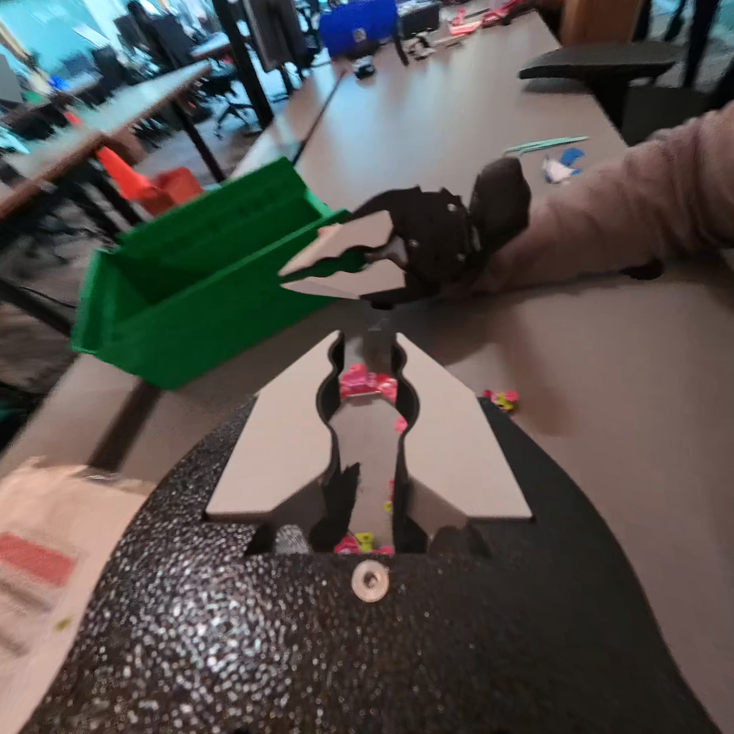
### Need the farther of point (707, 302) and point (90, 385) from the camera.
Point (90, 385).

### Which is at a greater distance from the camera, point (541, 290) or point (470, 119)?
Point (470, 119).

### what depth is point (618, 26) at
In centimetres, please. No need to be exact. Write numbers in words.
Ninety-four centimetres.

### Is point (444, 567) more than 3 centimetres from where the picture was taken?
Yes.

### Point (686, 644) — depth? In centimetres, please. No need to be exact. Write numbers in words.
Sixteen centimetres.

